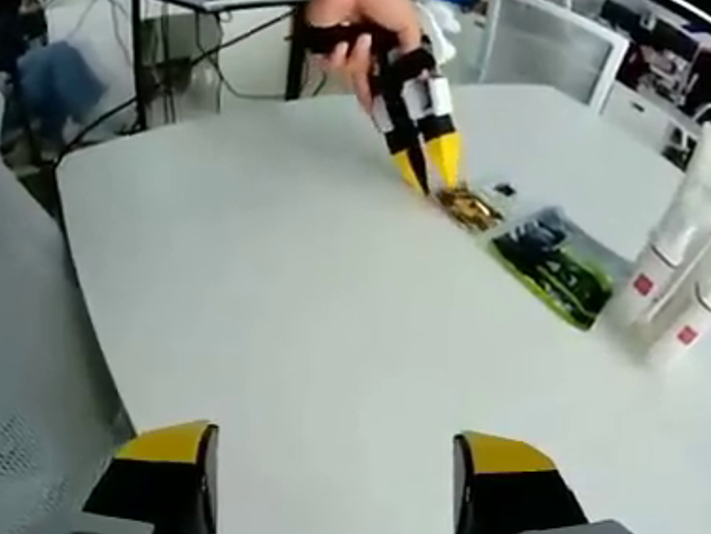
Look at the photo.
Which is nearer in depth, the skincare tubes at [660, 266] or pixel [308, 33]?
skincare tubes at [660, 266]
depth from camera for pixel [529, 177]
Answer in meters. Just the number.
0.461
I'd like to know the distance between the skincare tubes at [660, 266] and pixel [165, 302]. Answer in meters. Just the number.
0.355
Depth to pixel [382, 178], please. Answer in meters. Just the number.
0.382
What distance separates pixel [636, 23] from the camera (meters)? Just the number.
3.314
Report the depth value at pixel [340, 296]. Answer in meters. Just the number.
0.266
